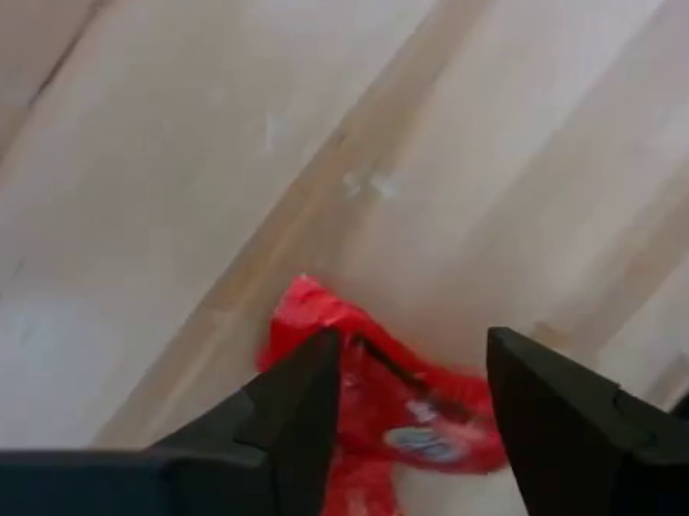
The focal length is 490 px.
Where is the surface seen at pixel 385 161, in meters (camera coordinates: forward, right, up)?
(0.113, 0.010, 0.022)

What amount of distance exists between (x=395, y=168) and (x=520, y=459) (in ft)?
0.219

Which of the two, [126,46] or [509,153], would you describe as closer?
[126,46]

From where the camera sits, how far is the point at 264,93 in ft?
0.326

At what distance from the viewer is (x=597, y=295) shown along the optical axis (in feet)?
0.504

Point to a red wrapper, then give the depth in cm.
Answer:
(389, 401), 12.3 cm

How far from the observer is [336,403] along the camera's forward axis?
0.096 metres

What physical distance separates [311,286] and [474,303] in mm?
51

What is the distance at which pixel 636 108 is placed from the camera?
0.127 meters

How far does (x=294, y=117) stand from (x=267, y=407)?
61 mm

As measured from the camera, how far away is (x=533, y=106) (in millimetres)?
118

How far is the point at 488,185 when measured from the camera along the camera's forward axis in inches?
4.87

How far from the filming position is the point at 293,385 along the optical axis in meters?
0.077

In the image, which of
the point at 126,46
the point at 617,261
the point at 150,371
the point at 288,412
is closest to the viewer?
the point at 288,412

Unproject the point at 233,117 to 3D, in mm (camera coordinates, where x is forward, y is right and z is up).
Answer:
(100, -22, 28)

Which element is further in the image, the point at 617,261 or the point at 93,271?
the point at 617,261

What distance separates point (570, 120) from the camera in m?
0.123

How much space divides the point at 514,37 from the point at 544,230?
0.053 m
